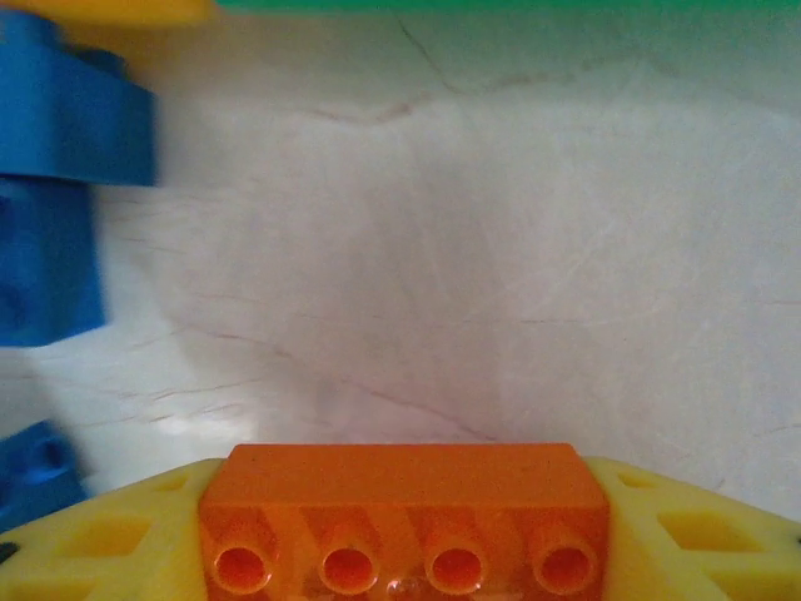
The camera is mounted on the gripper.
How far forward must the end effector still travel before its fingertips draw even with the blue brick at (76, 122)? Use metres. 0.017 metres
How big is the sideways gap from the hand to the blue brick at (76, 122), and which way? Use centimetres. left by 5.4 centimetres
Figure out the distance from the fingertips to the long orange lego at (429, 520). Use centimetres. 2.0 centimetres
